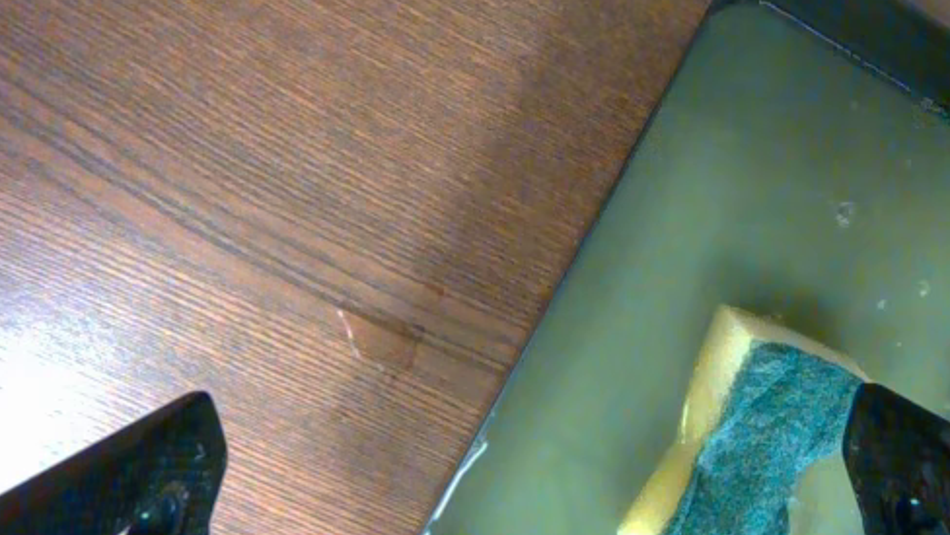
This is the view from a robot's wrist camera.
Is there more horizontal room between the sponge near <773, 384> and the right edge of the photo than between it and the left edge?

No.

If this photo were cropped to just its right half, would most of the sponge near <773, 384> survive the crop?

Yes.

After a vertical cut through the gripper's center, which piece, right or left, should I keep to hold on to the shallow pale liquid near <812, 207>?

Right.

